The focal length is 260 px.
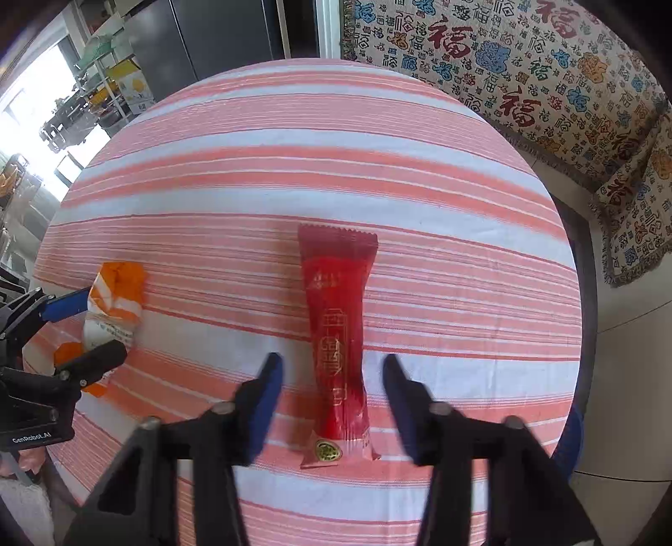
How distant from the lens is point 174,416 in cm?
14.0

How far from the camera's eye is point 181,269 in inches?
6.80

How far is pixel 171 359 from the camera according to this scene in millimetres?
152

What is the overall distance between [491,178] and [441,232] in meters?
0.091

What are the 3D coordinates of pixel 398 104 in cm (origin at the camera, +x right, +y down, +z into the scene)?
(7.3, -20.0, 22.3)

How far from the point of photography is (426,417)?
2.85 inches

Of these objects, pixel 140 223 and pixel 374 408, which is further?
pixel 140 223

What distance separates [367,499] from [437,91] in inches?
16.18

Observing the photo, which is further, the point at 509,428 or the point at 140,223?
the point at 140,223

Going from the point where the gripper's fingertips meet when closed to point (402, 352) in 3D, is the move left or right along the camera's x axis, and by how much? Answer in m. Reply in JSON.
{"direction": "right", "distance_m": 0.041}

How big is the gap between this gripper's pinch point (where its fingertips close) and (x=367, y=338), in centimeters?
3.1

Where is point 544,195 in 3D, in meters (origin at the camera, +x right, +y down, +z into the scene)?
(0.213, -0.093, 0.182)

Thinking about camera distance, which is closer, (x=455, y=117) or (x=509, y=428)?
(x=509, y=428)

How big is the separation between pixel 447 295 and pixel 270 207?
0.141 meters

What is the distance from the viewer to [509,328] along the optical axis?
0.147 metres

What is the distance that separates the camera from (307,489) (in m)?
0.123

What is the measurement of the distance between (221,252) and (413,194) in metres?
0.151

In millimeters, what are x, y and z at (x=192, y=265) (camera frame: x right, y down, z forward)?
(-104, -17, 173)

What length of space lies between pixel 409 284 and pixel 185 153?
0.834ft

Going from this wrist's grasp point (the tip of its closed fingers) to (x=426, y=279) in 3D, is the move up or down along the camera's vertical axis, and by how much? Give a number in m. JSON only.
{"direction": "up", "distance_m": 0.043}

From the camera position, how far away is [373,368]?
0.146 metres

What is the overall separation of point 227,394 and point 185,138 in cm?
27.0

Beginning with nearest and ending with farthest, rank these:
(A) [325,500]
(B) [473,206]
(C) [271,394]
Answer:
(C) [271,394] → (A) [325,500] → (B) [473,206]

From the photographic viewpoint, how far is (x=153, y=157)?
220 mm

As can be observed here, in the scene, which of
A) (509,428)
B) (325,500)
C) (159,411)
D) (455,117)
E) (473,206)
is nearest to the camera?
(509,428)

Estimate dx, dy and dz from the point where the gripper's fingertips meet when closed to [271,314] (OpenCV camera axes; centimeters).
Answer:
(-3.9, -2.0, 3.0)

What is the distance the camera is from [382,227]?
0.174 metres
